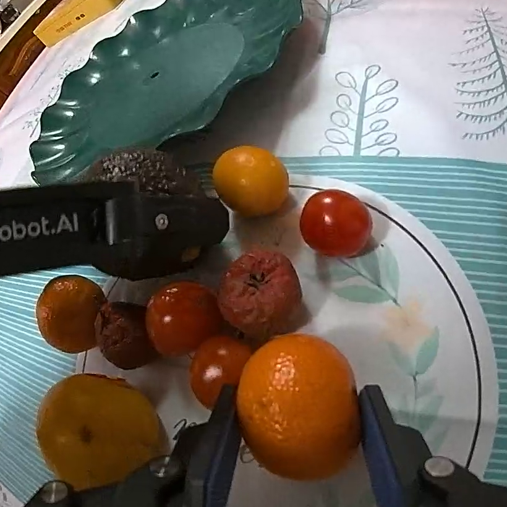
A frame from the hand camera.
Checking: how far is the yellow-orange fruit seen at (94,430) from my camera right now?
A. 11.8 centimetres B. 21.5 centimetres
A
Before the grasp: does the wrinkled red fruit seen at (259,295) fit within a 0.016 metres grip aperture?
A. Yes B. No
B
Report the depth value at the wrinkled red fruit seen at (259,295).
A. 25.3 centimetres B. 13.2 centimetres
B
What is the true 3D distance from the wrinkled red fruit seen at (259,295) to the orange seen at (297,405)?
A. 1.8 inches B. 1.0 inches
A
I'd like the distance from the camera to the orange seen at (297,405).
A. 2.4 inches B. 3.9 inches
B
